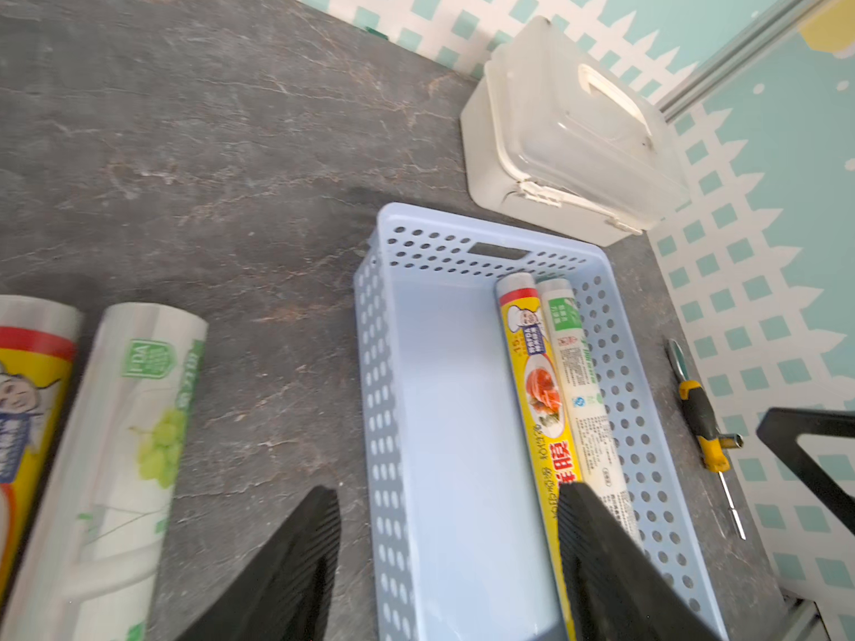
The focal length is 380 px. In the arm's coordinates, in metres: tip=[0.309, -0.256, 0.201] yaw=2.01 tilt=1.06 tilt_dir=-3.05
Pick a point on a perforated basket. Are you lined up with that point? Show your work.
Perforated basket: pixel (462, 561)
Going straight down, the gripper lands at: (288, 512)
Gap right in the image ≈ 0.130 m
Gap up in the image ≈ -0.030 m
Image right, in the arm's axes = (cos(yaw), sin(yaw)) = (cos(2.01), sin(2.01)) = (-0.425, 0.905)
Image up, in the arm's axes = (-sin(yaw), cos(yaw)) = (-0.905, -0.425)
Move = gap right × image right + gap up × image up = 0.130 × (-0.425, 0.905) + (-0.030) × (-0.905, -0.425) = (-0.028, 0.130) m
Goal = tip + move = (0.309, -0.256) + (-0.028, 0.130) = (0.281, -0.126) m
Distance to move = √((-0.028)² + 0.130²) = 0.133 m
Lined up (within 0.02 m)? 0.133 ≥ 0.02, so no
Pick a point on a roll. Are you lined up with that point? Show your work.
Roll: pixel (85, 580)
Going straight down, the gripper lands at: (288, 512)
Gap right in the image ≈ -0.086 m
Gap up in the image ≈ -0.023 m
Image right, in the arm's axes = (cos(yaw), sin(yaw)) = (cos(2.01), sin(2.01)) = (-0.425, 0.905)
Image up, in the arm's axes = (-sin(yaw), cos(yaw)) = (-0.905, -0.425)
Move = gap right × image right + gap up × image up = -0.086 × (-0.425, 0.905) + (-0.023) × (-0.905, -0.425) = (0.057, -0.068) m
Goal = tip + move = (0.309, -0.256) + (0.057, -0.068) = (0.366, -0.324) m
Distance to move = √(0.057² + (-0.068)²) = 0.089 m
Lined up (within 0.02 m)? 0.089 ≥ 0.02, so no
